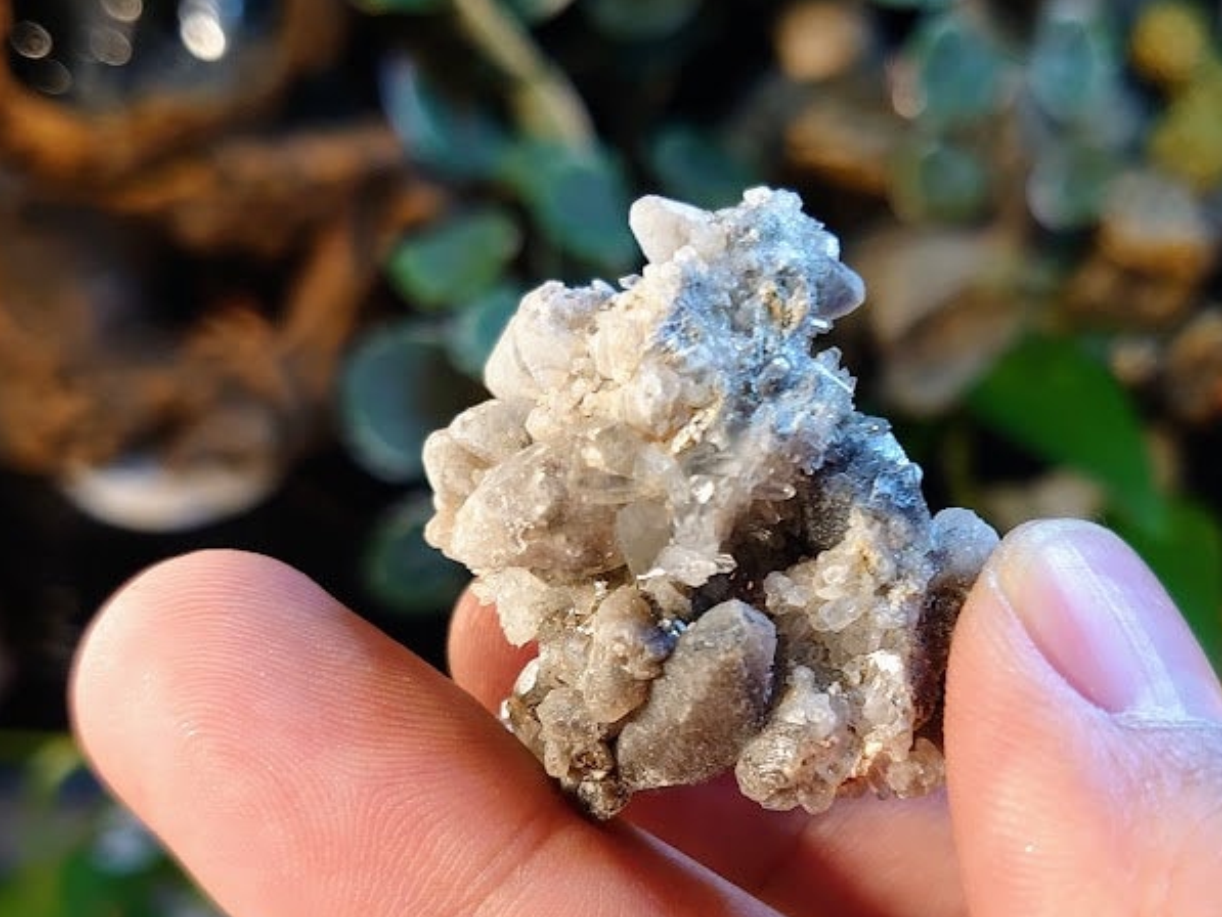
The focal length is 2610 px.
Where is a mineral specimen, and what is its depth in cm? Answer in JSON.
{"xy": [703, 527], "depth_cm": 15.0}
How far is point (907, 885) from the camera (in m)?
0.186
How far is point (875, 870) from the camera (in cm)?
18.6
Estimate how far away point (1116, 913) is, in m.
0.138
